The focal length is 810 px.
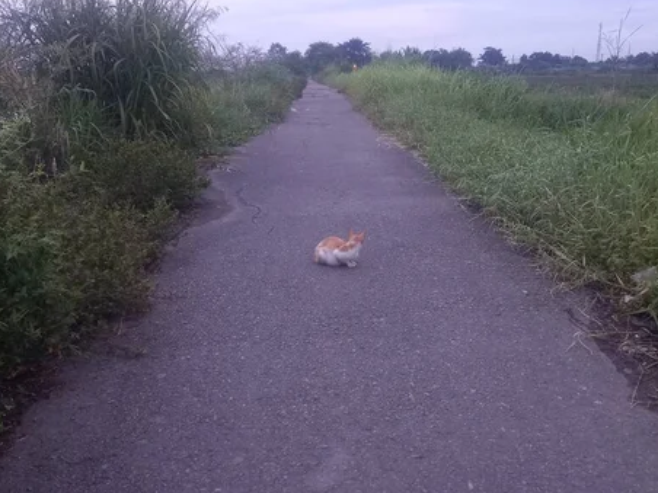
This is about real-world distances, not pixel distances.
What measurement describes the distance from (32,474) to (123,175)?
3873mm

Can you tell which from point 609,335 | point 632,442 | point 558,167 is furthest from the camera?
point 558,167

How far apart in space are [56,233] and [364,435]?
179 centimetres

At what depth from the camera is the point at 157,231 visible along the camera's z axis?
20.4 feet

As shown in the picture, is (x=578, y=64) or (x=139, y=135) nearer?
(x=139, y=135)

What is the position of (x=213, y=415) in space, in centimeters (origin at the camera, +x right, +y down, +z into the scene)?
(-51, 75, 362)

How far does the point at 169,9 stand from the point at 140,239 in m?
4.51

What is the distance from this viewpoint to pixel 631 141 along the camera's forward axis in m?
6.77

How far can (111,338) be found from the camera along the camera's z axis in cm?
444

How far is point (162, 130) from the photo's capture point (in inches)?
353

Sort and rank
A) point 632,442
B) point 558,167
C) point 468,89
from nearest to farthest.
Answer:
point 632,442
point 558,167
point 468,89

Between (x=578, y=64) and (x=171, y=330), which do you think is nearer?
(x=171, y=330)

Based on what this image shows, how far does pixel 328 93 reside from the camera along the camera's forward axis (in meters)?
36.5

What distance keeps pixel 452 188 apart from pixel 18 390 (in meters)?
5.54

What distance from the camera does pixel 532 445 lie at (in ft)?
10.9

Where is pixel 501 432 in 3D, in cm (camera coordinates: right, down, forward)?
(73, 79, 341)

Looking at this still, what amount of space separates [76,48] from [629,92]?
572 cm

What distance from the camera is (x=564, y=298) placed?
16.4 feet

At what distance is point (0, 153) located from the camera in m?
5.27

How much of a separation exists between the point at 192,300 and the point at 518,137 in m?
5.15

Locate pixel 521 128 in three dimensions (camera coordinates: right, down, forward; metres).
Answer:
(2.44, -1.49, 10.20)

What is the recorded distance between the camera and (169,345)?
4386 mm

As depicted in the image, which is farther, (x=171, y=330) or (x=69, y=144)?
(x=69, y=144)
